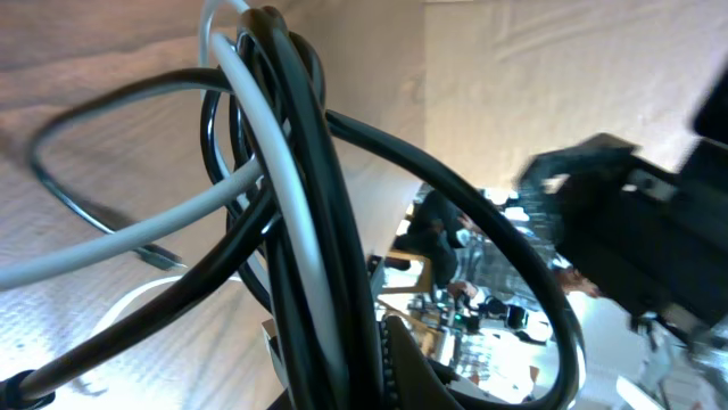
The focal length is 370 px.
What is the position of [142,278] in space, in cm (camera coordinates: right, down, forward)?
(-13.9, 4.5, 22.7)

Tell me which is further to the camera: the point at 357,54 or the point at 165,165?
the point at 357,54

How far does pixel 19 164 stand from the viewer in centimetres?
16.1

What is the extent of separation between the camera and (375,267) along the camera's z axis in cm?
61.4

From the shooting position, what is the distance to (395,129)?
2.126 ft

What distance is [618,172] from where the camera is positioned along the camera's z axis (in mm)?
186

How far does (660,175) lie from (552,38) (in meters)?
0.593

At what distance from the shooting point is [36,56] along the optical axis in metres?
0.161

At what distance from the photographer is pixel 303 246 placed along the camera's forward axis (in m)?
0.067

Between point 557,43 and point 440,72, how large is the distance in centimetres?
21.9

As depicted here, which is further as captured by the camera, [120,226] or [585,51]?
[585,51]

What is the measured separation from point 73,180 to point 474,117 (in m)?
0.744

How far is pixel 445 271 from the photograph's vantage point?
6.430ft

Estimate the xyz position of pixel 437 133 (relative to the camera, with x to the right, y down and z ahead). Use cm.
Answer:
(16.3, -16.5, 85.2)

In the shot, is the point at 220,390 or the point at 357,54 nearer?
the point at 220,390

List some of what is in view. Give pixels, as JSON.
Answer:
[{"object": "white strand", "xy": [272, 149]}]

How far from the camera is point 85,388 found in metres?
0.205
